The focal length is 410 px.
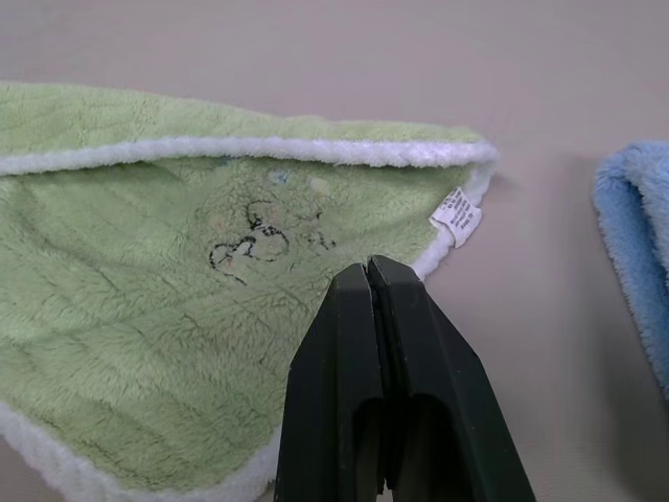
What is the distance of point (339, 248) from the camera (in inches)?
5.90

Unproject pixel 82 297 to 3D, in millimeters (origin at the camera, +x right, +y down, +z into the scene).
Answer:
(-79, 15, 132)

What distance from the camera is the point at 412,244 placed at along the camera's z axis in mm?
149

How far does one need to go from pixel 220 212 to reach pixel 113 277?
0.143 feet

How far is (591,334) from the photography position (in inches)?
5.31

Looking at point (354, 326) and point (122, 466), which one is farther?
point (122, 466)

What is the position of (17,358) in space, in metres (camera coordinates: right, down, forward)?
(-0.093, 0.032, 0.122)

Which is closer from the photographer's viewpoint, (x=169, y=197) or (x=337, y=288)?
(x=337, y=288)

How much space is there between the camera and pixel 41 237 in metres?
0.16

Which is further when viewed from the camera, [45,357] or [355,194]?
[355,194]

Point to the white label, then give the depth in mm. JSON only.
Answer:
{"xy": [457, 217], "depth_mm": 158}

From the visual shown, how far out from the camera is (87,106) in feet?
0.61

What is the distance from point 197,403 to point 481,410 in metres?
0.08

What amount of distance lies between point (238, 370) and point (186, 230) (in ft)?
0.22

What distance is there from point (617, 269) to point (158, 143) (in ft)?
0.59

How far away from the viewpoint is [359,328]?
0.07 metres

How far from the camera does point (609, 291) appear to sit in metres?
0.14

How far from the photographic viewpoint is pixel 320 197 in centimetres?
16.5
